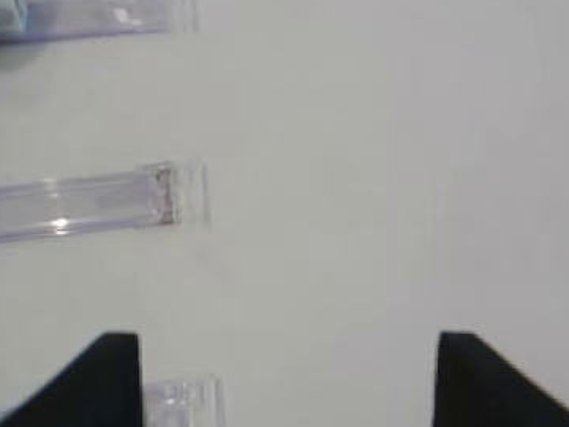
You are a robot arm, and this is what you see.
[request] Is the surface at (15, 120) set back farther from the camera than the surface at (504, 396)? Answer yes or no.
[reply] Yes
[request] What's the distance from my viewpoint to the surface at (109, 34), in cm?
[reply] 48.1 centimeters
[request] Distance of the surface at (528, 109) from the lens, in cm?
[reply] 42.9 centimeters
